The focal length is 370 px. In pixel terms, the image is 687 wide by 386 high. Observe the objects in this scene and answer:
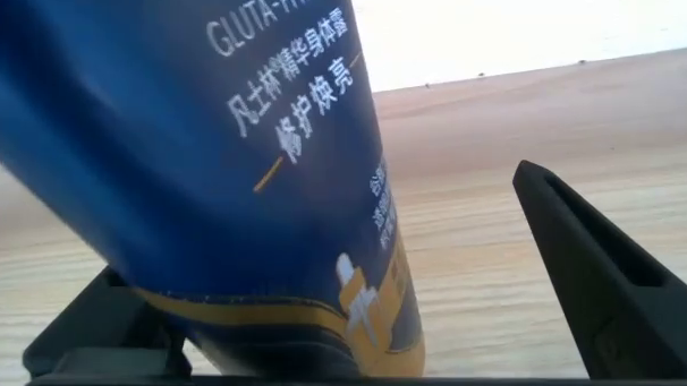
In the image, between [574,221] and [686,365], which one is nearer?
[686,365]

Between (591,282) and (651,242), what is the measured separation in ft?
0.387

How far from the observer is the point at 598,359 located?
0.269 feet

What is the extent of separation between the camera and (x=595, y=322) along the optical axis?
0.082 m

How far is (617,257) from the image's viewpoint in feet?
0.270

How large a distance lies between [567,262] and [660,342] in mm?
29

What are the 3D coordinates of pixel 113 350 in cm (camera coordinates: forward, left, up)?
(6.2, 3.9, -2.7)

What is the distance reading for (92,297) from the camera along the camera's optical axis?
0.240ft

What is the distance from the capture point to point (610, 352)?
0.255 ft

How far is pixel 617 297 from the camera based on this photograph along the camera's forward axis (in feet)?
0.244

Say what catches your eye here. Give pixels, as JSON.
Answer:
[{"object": "tube", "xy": [245, 156]}]

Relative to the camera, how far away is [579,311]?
0.288 feet

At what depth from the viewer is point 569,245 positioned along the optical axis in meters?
0.090

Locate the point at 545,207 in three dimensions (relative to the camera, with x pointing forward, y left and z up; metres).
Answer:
(0.101, -0.056, -0.004)
